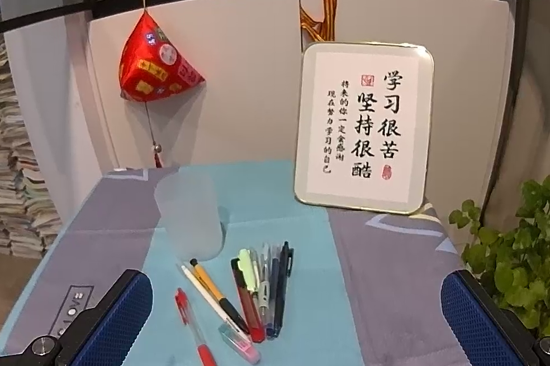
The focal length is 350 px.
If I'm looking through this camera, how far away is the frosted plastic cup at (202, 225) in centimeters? 39.9 cm
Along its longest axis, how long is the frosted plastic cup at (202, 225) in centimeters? 11.8 cm
